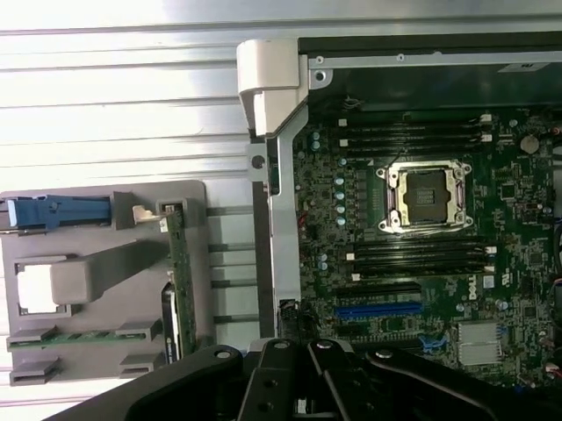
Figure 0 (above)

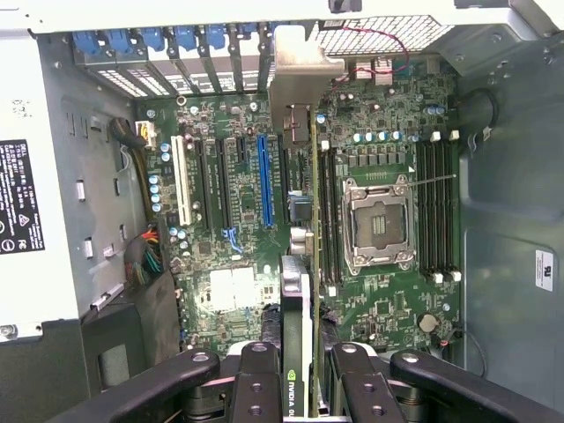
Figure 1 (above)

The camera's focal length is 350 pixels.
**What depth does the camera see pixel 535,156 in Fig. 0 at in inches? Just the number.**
14.4

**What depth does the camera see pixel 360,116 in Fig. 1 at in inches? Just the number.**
13.9

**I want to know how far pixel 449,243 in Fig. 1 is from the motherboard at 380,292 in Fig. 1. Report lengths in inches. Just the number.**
3.6

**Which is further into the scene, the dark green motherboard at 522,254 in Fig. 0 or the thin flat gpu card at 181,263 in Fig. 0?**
dark green motherboard

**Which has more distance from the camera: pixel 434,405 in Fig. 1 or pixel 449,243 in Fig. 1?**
pixel 449,243 in Fig. 1

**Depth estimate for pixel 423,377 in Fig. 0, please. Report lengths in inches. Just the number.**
3.5

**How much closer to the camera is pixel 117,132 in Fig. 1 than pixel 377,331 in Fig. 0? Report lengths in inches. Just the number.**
3.6

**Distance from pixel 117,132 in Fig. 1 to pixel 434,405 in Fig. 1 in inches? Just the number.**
11.0

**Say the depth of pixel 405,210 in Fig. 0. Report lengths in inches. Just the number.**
14.1

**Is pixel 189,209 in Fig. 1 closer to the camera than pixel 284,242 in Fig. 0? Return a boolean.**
false

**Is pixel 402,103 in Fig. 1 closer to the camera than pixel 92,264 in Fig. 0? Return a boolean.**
false

